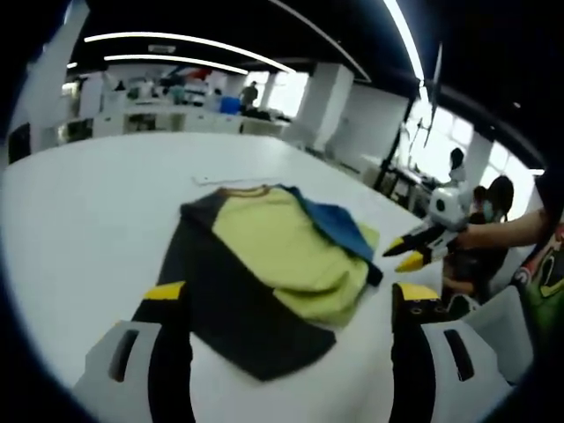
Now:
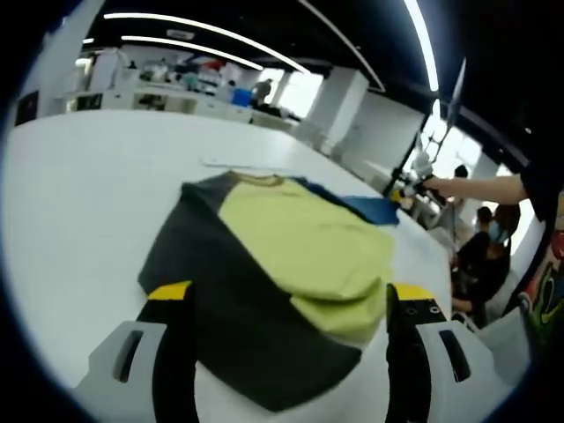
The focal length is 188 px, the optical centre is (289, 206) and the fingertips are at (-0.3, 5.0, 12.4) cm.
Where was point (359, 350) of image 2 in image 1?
[332, 332]
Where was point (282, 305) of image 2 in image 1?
[266, 297]
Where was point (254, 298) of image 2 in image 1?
[244, 293]
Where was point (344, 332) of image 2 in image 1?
[319, 318]
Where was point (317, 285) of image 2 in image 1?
[296, 280]
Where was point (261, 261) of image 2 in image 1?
[248, 264]
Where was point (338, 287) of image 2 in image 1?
[314, 281]
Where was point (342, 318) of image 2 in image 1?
[317, 306]
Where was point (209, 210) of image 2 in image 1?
[204, 226]
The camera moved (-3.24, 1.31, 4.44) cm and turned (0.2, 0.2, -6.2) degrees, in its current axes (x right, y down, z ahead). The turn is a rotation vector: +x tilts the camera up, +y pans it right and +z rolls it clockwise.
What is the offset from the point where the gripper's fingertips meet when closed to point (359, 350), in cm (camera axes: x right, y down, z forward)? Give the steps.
Match in image 1: (332, 332)
Lens distortion: too large to triangulate
Estimated depth ≈ 12.4 cm
Right of the camera ≈ 6.4 cm
Down from the camera ≈ 13.1 cm
From the fingertips = (right, down, depth) - fingertips = (6.4, 13.1, 12.4) - (-0.3, 5.0, 12.4) = (6.7, 8.1, 0.0) cm
Between the fingers? no
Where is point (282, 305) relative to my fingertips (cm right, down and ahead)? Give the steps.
Match in image 1: (266, 297)
Lens distortion: too large to triangulate
Estimated depth ≈ 15.2 cm
Right of the camera ≈ -0.6 cm
Down from the camera ≈ 8.9 cm
From the fingertips = (right, down, depth) - fingertips = (-0.6, 8.9, 15.2) - (-0.3, 5.0, 12.4) = (-0.3, 3.9, 2.8) cm
Between the fingers? no
